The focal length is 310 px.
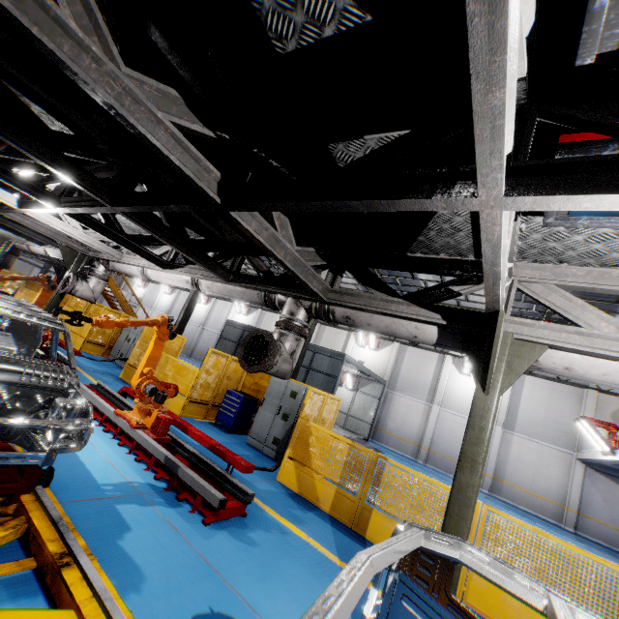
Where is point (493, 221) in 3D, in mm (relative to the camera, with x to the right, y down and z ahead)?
(942, -448, 1583)

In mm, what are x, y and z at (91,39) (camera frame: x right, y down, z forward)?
(-1215, -1506, 1725)

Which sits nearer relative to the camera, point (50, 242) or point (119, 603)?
point (119, 603)

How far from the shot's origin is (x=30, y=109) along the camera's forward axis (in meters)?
3.87

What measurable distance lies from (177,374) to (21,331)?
190 inches

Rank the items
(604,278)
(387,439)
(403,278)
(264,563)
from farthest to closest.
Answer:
(387,439), (403,278), (264,563), (604,278)

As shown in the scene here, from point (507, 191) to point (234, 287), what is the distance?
453 cm

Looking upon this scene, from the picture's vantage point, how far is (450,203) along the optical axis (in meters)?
1.57

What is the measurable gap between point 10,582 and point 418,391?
78.9 feet

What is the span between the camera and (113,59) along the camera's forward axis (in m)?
1.80

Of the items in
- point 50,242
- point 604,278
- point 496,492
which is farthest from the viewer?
point 496,492

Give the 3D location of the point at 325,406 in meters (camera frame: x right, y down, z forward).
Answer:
(0.44, 2.70, 8.59)

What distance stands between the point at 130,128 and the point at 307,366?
16.7 m

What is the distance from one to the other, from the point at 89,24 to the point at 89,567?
12.8ft

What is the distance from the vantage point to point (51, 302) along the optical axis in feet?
27.4

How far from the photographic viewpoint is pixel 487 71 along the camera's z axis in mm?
967

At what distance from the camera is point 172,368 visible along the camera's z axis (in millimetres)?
10523

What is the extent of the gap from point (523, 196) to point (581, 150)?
0.57m

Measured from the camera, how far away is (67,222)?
6570 millimetres

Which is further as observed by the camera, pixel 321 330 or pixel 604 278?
pixel 321 330

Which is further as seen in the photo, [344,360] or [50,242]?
[344,360]

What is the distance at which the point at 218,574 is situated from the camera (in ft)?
11.4

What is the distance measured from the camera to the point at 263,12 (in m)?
1.82
